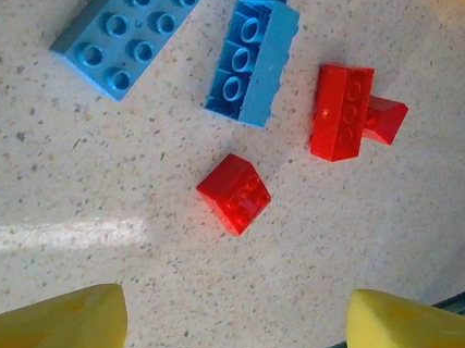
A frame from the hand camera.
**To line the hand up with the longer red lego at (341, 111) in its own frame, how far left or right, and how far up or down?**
right 0.069 metres and down 0.029 metres

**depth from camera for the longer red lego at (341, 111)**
~0.279 metres

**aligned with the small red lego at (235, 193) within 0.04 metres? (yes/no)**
no

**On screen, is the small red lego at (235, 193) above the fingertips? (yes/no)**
yes

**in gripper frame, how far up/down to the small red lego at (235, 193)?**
down 0.058 metres

